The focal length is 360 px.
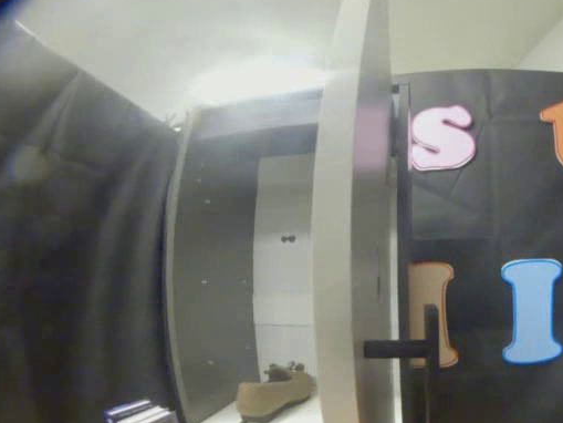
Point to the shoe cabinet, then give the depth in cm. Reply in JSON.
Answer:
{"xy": [210, 265], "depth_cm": 68.6}

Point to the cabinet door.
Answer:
[354, 243]

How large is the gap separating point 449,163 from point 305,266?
488 millimetres

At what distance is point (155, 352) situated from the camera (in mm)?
1166

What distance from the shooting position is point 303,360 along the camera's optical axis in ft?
2.470

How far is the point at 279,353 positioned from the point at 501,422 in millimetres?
640

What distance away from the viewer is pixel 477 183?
0.840 metres

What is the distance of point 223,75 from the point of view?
2382mm

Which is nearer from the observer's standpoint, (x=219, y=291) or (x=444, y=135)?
(x=219, y=291)

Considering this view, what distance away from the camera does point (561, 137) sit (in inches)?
28.93

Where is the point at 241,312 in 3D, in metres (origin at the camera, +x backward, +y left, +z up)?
(-0.773, 0.097, -0.242)

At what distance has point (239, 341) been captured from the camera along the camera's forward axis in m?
0.741

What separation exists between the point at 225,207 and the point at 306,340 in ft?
1.220

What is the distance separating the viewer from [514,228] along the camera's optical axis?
0.764 metres

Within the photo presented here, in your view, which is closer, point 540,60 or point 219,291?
point 219,291

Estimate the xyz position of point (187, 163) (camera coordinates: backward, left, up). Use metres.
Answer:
(-0.630, 0.173, 0.101)

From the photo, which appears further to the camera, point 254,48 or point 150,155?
point 254,48

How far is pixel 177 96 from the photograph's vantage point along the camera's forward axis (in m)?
2.467

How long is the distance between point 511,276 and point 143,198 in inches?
48.24
